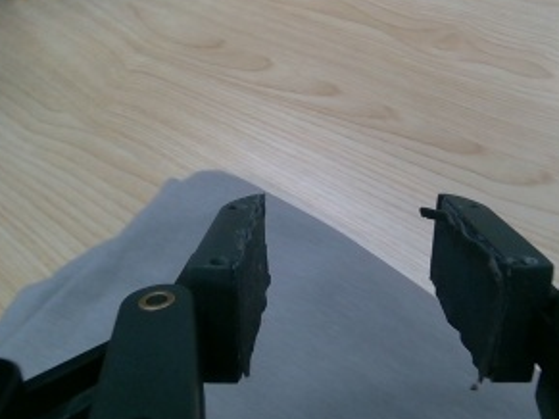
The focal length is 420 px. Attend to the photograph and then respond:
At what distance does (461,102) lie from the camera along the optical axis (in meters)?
0.210

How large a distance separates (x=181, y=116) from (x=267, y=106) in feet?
0.178

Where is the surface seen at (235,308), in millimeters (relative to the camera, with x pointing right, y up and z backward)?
(-7, -17, -74)

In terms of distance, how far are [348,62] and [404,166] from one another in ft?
0.256

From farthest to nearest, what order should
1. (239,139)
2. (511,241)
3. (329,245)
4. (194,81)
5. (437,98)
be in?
1. (194,81)
2. (239,139)
3. (437,98)
4. (329,245)
5. (511,241)

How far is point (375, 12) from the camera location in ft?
0.828

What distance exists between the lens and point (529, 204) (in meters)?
0.179

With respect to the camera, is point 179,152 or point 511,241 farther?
point 179,152

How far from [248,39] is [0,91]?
0.609 ft

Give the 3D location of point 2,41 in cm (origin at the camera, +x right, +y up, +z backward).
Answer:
(-21.5, 13.2, -34.2)

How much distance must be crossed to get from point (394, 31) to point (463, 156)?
95mm

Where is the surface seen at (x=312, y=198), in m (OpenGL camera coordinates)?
(0.017, 0.005, -0.209)

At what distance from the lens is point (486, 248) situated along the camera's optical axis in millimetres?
74

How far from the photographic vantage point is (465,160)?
196 millimetres

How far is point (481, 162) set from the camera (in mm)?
193

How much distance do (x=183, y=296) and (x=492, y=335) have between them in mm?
54

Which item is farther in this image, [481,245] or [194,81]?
[194,81]

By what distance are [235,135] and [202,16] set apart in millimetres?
110

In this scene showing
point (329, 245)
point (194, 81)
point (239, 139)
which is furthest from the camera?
point (194, 81)

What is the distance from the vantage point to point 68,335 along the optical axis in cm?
19.4

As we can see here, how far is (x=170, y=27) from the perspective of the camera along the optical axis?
0.296m

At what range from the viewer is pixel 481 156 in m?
0.195

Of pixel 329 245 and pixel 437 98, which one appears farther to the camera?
pixel 437 98
